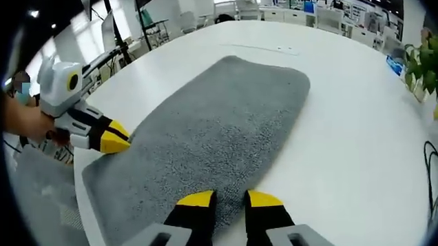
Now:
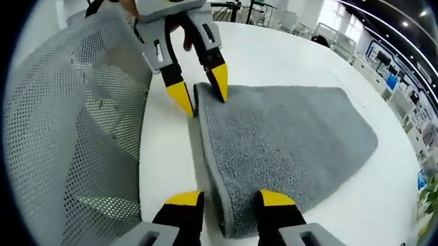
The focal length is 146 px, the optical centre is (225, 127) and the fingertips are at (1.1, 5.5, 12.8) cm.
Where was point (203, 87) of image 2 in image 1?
[89, 168]
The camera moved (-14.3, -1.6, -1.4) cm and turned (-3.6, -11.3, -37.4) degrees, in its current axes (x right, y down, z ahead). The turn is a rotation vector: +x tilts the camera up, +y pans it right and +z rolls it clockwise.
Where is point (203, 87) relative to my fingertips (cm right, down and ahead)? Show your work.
Same point in image 1: (89, 168)
Lens distortion: too large to triangulate
Estimated depth ≈ 19.6 cm
Right of the camera ≈ -3.1 cm
Down from the camera ≈ -5.5 cm
From the fingertips = (right, down, depth) - fingertips = (-3.1, -5.5, 19.6) - (1.1, 5.5, 12.8) = (-4.2, -11.0, 6.8) cm
Between the fingers? no
